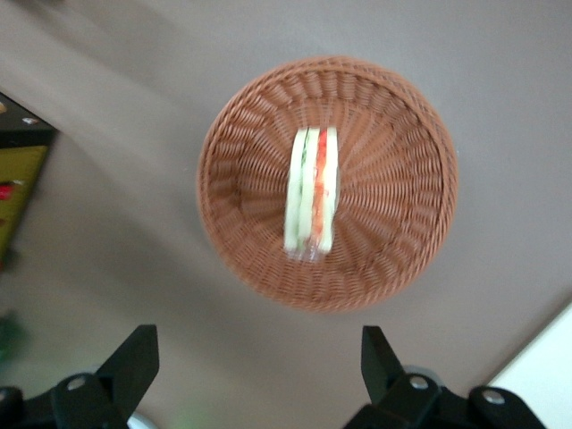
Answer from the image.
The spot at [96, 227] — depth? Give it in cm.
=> Approximately 49.3 cm
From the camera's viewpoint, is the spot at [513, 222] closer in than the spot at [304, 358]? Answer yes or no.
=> Yes
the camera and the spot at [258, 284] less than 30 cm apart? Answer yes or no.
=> No
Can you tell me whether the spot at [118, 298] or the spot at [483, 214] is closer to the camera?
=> The spot at [483, 214]
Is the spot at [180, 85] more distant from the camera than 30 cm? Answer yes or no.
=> Yes
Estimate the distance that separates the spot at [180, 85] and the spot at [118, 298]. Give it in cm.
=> Approximately 32.4 cm
